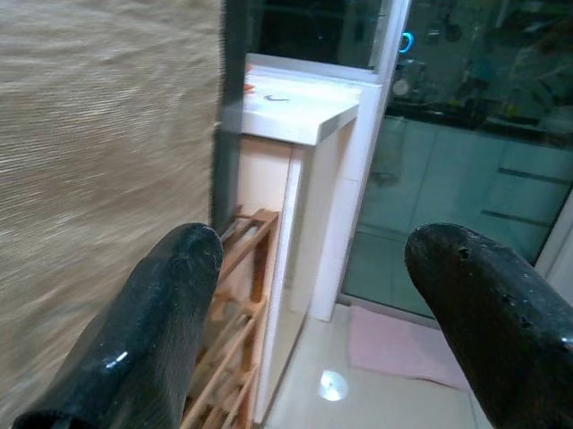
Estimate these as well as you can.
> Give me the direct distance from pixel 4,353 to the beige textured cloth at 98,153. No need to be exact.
~12 cm
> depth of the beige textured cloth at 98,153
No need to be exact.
~22 cm
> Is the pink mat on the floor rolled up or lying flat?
Lying flat
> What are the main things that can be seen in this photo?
A beige textured surface, a wooden rack, a white counter, a glass door, a pink mat and two black gripper fingers are in view.
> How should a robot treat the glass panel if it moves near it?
Move slowly and avoid bumping it
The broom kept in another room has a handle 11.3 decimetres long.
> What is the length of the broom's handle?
The broom's handle is 11.3 decimetres long.
